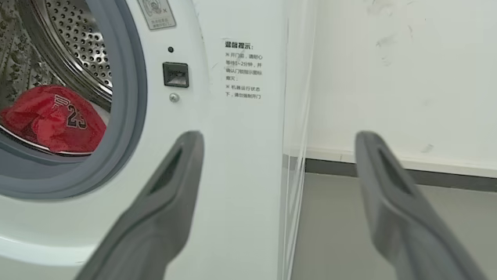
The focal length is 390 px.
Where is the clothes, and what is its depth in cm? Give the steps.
Position in the image: (52, 117)
Opposite edges: (40, 146), (70, 89)
Span in the image = √((70 − 40)² + (146 − 89)²) = 64 px
Physical span ≈ 9.1 cm
Depth = focal length × physical span / span in the image = 390 × 9.1 / 64 = 55.5 cm
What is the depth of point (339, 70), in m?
0.930
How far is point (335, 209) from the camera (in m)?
0.927
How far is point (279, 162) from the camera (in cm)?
34.2
